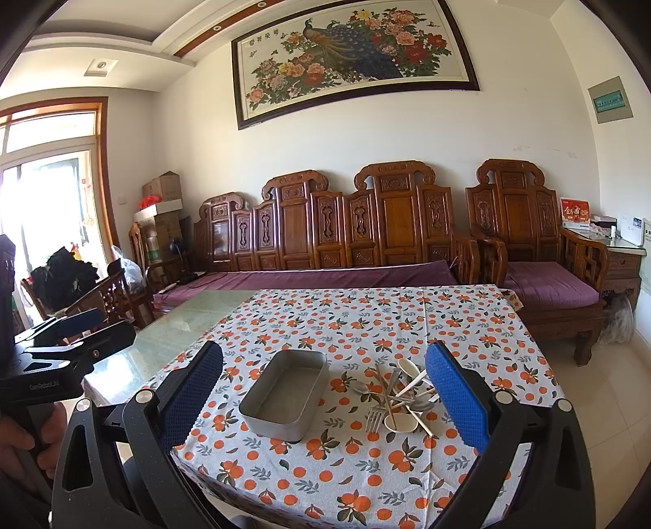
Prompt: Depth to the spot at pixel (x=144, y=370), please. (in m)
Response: The spot at pixel (x=144, y=370) sits about 0.57 meters away.

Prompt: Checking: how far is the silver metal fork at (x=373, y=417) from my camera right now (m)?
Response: The silver metal fork at (x=373, y=417) sits about 0.39 meters away.

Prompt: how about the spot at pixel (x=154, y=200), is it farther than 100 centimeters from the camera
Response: Yes

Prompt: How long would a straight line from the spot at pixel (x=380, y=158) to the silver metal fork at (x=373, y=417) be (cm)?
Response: approx 150 centimeters

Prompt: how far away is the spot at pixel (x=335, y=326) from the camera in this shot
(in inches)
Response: Roughly 28 inches.

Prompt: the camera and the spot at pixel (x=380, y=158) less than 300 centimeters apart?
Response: Yes

